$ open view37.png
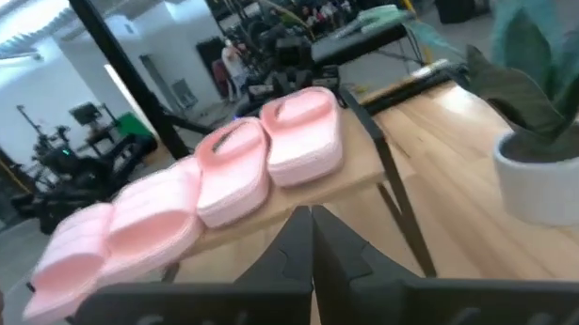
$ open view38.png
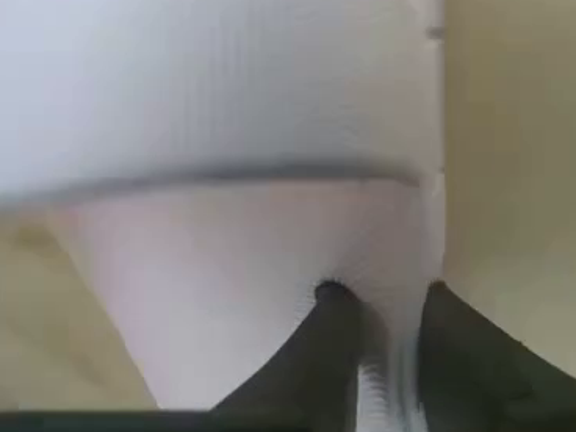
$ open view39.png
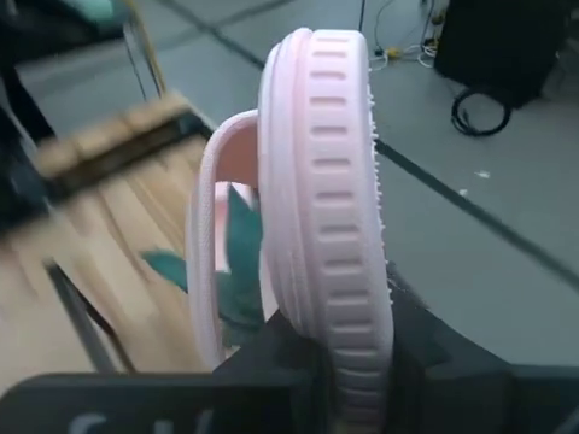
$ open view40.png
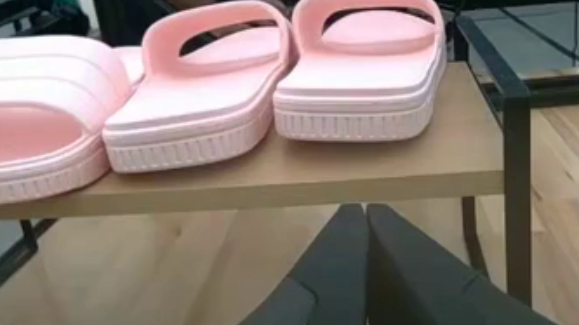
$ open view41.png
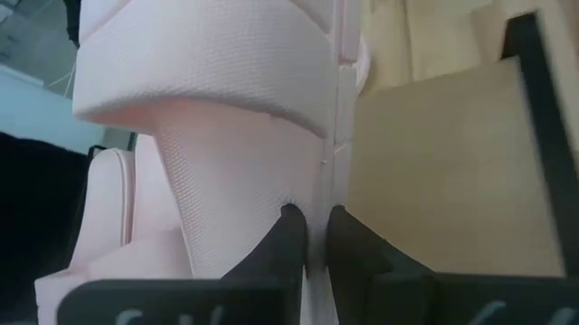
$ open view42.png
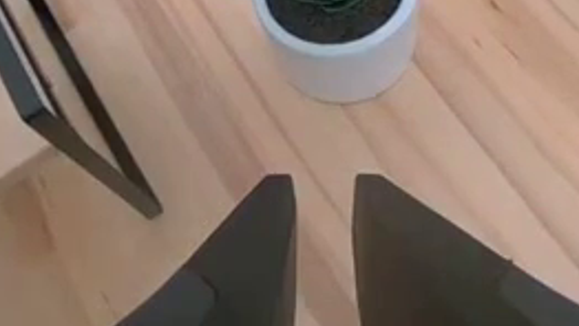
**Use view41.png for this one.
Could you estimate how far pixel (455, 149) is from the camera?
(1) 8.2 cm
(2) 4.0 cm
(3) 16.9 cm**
3

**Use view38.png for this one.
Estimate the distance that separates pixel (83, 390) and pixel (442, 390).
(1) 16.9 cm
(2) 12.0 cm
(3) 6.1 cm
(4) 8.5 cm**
1

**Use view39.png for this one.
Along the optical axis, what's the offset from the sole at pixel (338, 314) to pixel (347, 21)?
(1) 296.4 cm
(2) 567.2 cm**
1

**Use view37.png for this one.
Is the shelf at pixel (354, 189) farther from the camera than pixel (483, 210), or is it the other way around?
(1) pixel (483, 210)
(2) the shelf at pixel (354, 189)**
1

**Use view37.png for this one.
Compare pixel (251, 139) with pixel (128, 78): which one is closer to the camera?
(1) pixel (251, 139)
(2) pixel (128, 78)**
1

